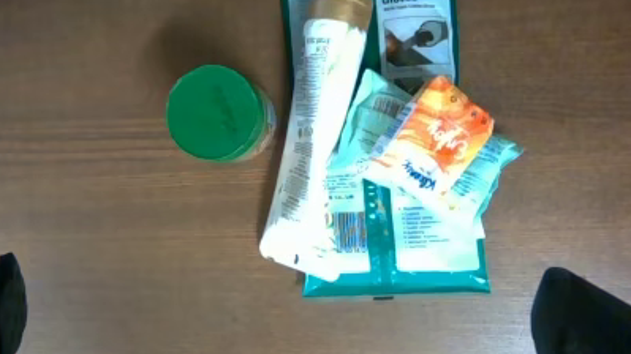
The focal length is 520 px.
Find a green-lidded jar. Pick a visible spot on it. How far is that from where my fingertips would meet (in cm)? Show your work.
Where the fingertips would meet: at (264, 295), depth ~ 9.5 cm
Green-lidded jar: at (219, 109), depth ~ 35.2 cm
Ahead = object depth - fingertip depth = 35.2 - 9.5 = 25.7 cm
Right of the fingertips ~ -3.2 cm
Down from the fingertips ~ -3.3 cm
Total distance = sqrt(ahead**2 + right**2 + down**2) = sqrt(25.7**2 + (-3.2)**2 + (-3.3)**2) = 26.1 cm
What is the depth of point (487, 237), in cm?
39.4
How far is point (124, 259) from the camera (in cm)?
44.0
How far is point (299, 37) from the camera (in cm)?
43.0
